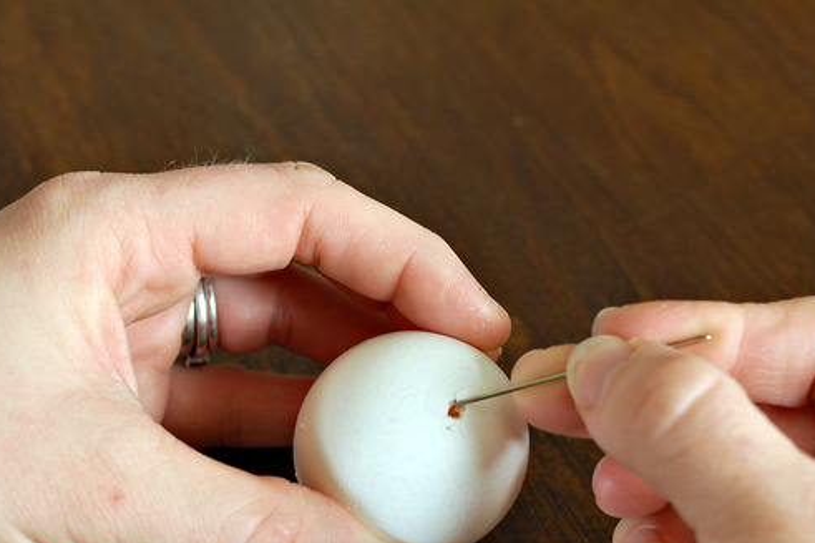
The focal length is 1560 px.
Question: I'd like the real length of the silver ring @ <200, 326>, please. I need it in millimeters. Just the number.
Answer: 19

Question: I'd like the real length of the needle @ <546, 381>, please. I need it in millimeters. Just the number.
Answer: 50

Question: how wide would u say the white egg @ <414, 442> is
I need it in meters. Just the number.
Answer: 0.042

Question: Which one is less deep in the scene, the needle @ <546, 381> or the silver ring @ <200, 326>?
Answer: needle

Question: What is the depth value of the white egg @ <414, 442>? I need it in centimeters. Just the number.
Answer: 27.9

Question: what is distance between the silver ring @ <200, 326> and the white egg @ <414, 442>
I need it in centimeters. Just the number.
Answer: 6.7

